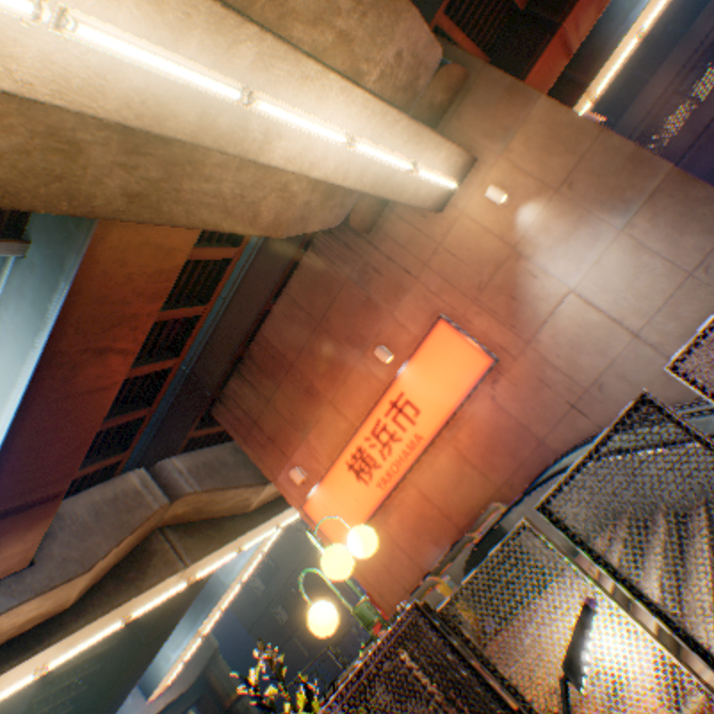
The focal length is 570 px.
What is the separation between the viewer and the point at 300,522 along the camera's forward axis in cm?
4856

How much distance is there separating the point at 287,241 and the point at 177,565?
1007cm

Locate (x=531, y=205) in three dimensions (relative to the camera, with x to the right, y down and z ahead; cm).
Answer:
(378, -335, 1241)

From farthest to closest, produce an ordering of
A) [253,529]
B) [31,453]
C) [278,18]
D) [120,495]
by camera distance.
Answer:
1. [253,529]
2. [120,495]
3. [31,453]
4. [278,18]

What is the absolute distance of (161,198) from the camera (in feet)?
24.2

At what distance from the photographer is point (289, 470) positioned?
53.9 ft

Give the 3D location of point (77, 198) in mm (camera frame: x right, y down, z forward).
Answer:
(-3324, -1888, 6411)

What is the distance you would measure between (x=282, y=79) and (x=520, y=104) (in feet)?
24.5

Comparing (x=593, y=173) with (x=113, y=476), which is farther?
(x=113, y=476)

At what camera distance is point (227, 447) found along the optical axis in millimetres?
20250

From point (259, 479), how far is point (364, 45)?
49.5 feet

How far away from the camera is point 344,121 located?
8.17 m

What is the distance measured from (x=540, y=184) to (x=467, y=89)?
2820 millimetres

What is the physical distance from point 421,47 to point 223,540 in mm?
15622

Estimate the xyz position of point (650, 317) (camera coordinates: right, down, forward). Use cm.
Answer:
(578, -84, 1164)

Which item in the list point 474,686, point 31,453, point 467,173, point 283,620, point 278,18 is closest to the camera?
point 474,686

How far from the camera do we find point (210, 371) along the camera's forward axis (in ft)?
57.7

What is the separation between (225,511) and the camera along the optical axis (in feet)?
64.6

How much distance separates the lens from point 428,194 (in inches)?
478

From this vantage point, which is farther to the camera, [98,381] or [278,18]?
[98,381]

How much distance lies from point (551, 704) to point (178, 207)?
22.5 ft

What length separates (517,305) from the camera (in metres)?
12.8
